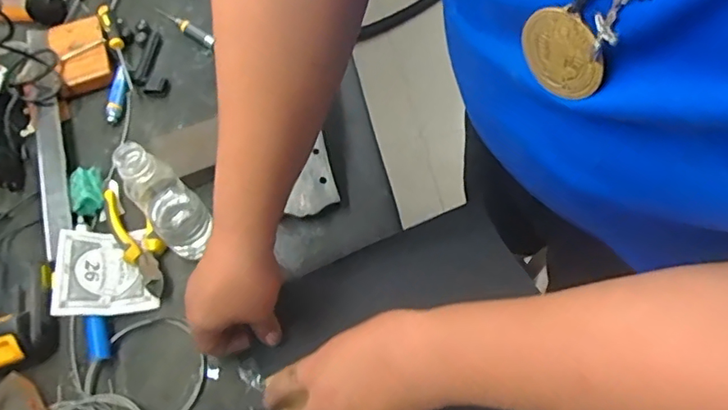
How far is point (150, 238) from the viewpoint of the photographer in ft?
1.898

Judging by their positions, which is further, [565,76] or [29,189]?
[29,189]

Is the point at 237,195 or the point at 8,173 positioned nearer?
the point at 237,195

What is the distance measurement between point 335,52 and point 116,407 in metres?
0.392

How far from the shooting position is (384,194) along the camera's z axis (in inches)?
24.28

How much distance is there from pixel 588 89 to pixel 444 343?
0.195m

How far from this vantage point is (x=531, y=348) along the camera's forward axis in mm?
307

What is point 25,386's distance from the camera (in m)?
0.505

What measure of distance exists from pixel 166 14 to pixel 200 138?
0.898 ft

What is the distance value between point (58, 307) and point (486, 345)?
1.395 feet

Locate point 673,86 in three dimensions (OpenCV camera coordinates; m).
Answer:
(0.115, -0.044, 0.198)

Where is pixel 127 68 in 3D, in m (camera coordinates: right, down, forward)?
(-0.321, -0.185, 0.724)

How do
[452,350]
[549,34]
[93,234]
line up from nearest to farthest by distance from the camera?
[549,34] → [452,350] → [93,234]

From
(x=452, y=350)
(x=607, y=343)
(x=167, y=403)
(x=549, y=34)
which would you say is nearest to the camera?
(x=549, y=34)

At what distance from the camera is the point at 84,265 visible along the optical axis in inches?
22.16

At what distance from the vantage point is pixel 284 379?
444 millimetres

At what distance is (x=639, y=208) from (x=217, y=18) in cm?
29.1

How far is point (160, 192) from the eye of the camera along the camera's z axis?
0.533 metres

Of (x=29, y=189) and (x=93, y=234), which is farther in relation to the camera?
(x=29, y=189)

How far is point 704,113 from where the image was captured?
0.192 m

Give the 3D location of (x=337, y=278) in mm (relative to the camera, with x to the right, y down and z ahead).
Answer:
(-27, 74, 536)

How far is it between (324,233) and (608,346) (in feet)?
1.187

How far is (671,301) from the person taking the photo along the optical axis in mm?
277
